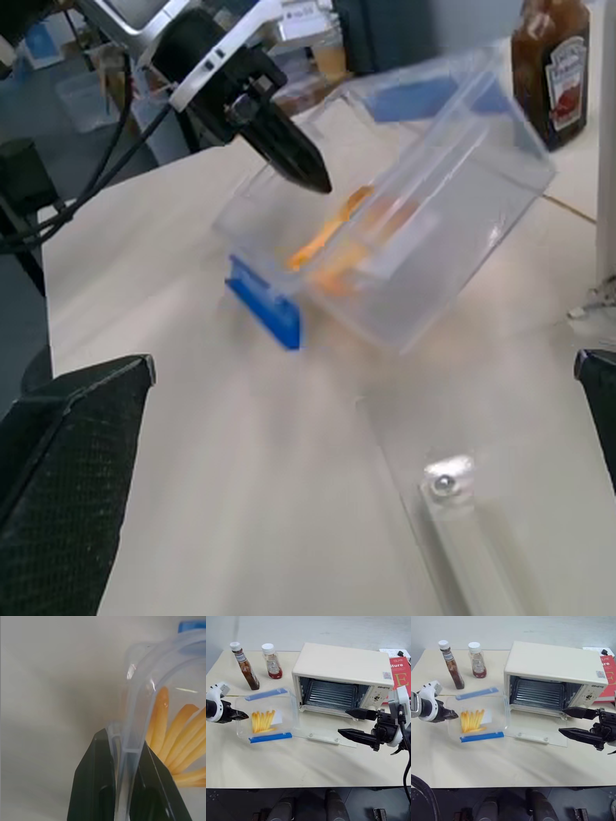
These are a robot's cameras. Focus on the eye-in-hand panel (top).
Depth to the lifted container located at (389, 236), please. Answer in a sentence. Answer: That's 31.3cm.
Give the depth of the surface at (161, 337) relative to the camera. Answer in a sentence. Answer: I'd estimate 44.9cm.
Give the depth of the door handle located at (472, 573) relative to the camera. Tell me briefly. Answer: About 25.2cm.
